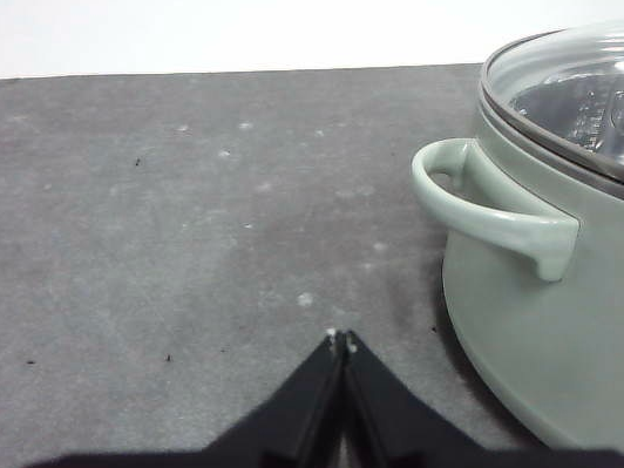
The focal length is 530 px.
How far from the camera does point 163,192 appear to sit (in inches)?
17.71

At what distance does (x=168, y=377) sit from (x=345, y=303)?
109 mm

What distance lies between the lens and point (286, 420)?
87mm

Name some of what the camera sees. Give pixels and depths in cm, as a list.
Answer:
- lid (616, 93): 29.4 cm

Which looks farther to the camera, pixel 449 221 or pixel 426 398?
pixel 426 398

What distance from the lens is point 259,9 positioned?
694 mm

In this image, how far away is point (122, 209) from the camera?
429mm

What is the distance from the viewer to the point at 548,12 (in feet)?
2.340

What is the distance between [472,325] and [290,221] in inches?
7.70

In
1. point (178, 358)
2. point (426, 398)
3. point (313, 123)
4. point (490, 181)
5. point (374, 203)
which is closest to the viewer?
point (490, 181)

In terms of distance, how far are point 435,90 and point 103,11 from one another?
1.390ft

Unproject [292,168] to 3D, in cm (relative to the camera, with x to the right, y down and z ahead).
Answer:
(-1.7, -5.9, 48.1)

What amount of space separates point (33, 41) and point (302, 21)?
0.341 metres

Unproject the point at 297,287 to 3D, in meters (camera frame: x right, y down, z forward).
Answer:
(-0.009, 0.034, 0.338)

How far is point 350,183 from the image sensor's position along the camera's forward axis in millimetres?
454

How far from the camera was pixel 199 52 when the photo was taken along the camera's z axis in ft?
2.355

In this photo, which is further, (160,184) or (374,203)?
(160,184)

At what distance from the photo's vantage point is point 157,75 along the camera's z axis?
71.9 cm
